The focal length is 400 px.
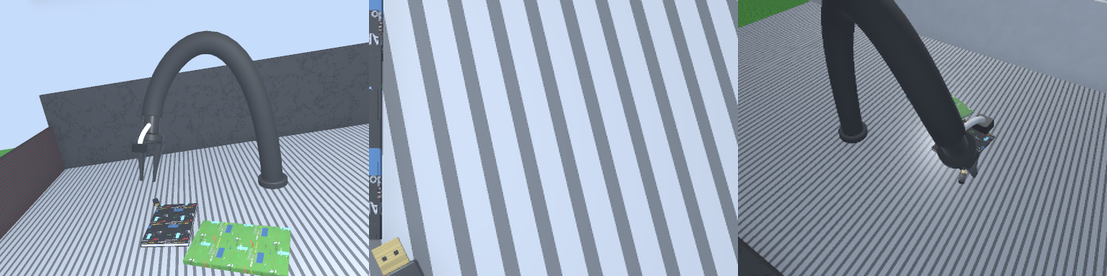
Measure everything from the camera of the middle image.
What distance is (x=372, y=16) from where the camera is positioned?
176mm

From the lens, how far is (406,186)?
0.566 ft

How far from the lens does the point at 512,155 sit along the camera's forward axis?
191 mm

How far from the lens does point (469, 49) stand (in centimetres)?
19.6
